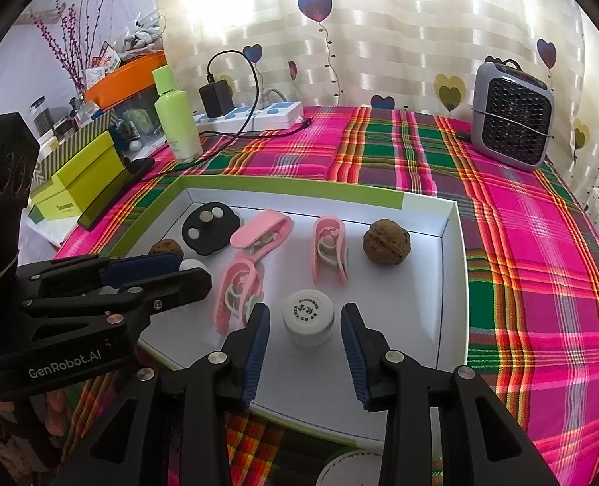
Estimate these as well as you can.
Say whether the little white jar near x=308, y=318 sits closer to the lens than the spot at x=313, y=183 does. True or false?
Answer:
true
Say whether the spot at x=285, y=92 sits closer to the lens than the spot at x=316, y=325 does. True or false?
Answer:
false
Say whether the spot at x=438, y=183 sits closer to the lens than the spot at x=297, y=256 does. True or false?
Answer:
false
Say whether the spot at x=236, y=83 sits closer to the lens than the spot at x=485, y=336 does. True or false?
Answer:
false
